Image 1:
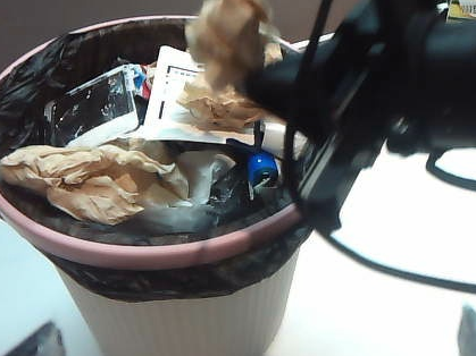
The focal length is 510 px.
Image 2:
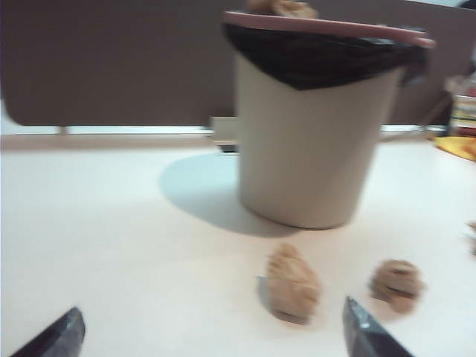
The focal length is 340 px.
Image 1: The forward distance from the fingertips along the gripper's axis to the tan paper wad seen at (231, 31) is one hundred eighty-two millimetres.
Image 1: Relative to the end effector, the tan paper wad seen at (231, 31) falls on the left.
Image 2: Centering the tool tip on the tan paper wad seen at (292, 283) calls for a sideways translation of fifty-three millimetres right.
